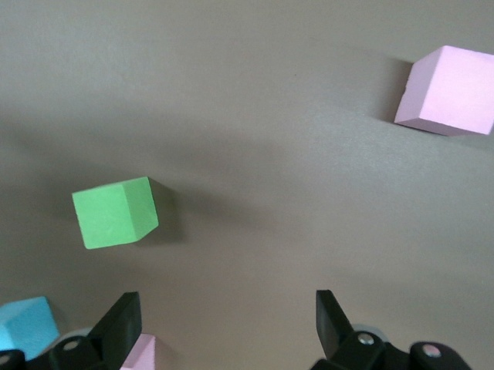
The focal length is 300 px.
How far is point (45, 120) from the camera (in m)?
0.351
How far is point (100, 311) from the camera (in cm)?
38.6
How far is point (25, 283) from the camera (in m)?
0.392
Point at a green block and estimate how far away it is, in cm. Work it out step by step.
Position in the image: (116, 212)
Edges: (109, 184), (123, 243)
Span in pixels = sqrt((123 - 109)^2 + (243 - 184)^2) = 61 px
Real span: about 6.1 cm
Depth = focal length * real span / span in pixels = 300 * 6.1 / 61 = 30.0 cm
